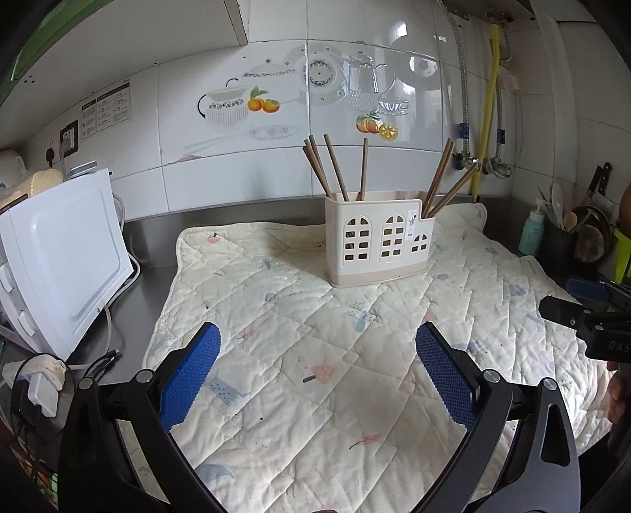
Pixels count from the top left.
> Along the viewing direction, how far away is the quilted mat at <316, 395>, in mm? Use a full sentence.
From the lens, the quilted mat at <316, 395> is about 218 mm away.
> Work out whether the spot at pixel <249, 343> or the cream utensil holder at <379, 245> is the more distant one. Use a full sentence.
Ranking the spot at pixel <249, 343> and the cream utensil holder at <379, 245> by depth, the farther comes out as the cream utensil holder at <379, 245>.
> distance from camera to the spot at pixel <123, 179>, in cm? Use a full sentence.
The spot at pixel <123, 179> sits 41.1 cm from the camera.
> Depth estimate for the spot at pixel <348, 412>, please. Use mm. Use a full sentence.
The distance between the lens and the spot at pixel <348, 412> is 198 mm.
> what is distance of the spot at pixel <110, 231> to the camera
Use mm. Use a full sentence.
The spot at pixel <110, 231> lies at roughly 352 mm from the camera.
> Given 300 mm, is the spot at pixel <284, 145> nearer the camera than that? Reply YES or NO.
NO
